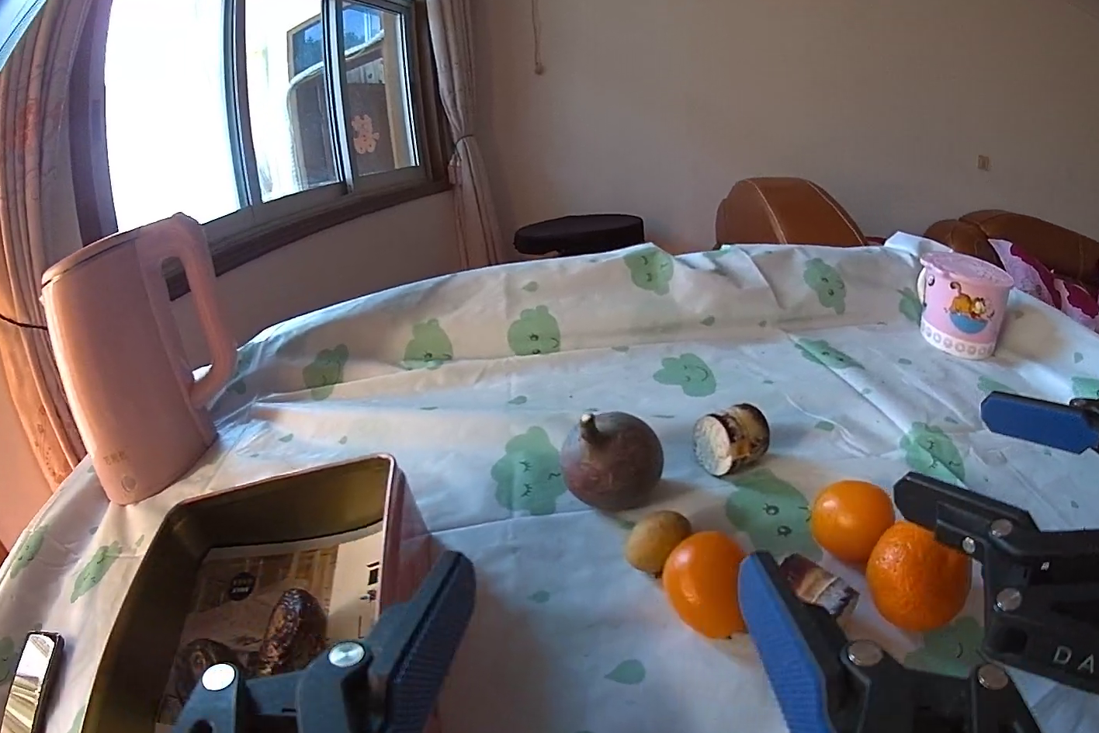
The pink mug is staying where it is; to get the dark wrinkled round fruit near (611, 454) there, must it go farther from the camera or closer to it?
farther
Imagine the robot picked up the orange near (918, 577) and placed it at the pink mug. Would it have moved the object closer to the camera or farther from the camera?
farther
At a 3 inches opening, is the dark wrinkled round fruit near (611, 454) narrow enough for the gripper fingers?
yes
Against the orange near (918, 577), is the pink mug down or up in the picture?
up
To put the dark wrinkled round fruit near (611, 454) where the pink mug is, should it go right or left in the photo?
right
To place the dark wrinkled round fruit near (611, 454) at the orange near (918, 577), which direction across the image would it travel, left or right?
right
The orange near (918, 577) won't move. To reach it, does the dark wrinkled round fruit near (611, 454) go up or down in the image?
down
